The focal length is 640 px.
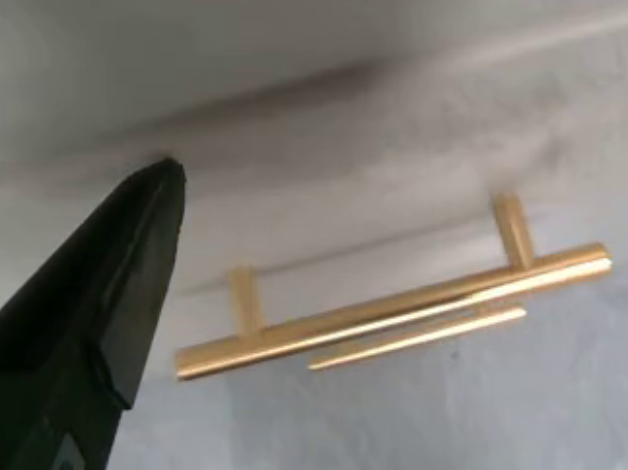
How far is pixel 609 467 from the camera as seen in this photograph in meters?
0.61

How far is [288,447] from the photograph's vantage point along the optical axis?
674 millimetres

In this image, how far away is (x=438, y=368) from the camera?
640mm

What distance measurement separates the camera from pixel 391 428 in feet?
2.17

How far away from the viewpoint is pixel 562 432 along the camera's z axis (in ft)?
2.03

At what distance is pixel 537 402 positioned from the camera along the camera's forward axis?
0.63 metres

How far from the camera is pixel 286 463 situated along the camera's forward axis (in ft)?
2.21

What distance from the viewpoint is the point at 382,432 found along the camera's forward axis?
26.07 inches

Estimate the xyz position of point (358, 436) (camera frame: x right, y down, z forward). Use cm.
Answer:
(4.8, 20.6, 66.7)

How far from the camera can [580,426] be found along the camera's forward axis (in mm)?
617

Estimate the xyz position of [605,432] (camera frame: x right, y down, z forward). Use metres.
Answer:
(0.286, 0.194, 0.611)
